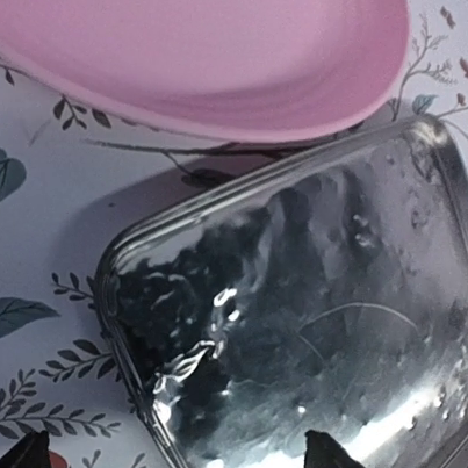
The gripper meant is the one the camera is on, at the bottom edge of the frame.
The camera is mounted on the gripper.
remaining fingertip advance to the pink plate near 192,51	0.081 m
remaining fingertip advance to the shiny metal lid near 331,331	0.051 m
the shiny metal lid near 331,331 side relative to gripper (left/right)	Right
